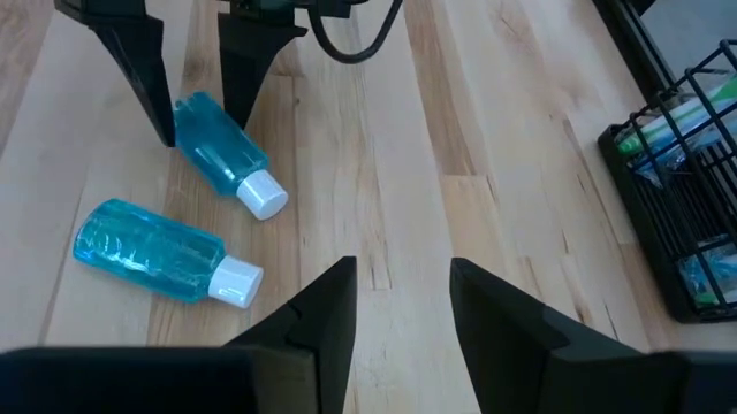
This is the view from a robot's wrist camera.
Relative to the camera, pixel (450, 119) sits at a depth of 29 centimeters.
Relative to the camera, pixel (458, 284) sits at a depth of 9 centimeters.
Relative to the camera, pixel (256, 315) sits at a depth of 20 centimeters.
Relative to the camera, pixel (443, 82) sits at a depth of 31 centimeters.
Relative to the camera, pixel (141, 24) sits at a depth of 17 centimeters.
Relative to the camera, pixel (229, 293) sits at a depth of 19 centimeters.
